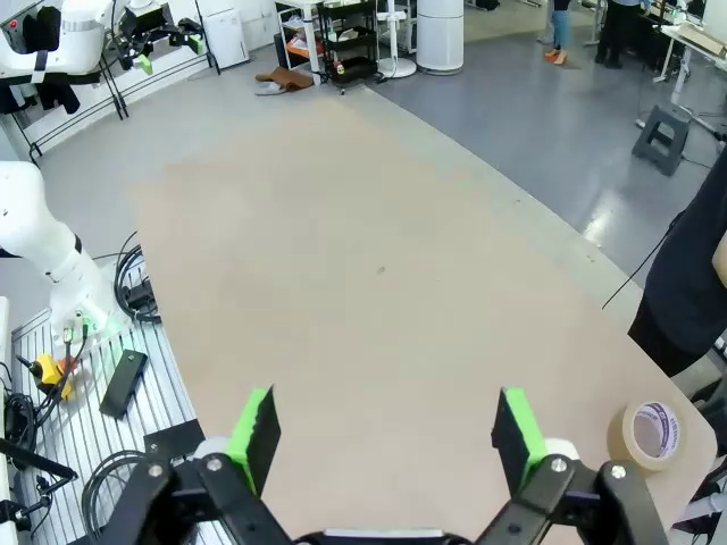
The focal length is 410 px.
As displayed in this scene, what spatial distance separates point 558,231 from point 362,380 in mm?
1665

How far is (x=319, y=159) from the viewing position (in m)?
0.853

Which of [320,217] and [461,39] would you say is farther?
[461,39]

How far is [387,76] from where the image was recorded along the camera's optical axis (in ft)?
9.463

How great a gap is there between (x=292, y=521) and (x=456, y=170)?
203.9 centimetres

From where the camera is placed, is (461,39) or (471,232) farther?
(461,39)

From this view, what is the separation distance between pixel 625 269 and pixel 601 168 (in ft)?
2.717

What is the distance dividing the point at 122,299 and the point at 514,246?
0.820 m

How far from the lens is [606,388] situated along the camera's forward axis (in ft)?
1.608

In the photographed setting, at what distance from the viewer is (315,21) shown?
253.5 cm

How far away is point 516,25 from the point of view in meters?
3.875

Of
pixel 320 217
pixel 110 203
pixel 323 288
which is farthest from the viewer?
pixel 110 203

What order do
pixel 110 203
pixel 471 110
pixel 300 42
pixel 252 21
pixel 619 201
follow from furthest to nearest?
pixel 252 21 → pixel 300 42 → pixel 471 110 → pixel 110 203 → pixel 619 201

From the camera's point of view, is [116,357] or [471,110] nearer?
[116,357]

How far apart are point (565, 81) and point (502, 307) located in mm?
3305

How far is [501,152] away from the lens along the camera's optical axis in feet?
7.394

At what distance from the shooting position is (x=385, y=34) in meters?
2.989

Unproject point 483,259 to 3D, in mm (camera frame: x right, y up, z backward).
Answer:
(196, 39, -649)

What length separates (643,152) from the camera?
7.289 ft

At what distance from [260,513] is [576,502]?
0.083 metres

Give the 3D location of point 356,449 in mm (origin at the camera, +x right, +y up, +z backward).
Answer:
(-10, -208, -480)

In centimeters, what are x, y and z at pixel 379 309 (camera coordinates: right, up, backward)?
(2.3, -3.9, -60.4)

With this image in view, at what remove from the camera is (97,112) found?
9.946 ft
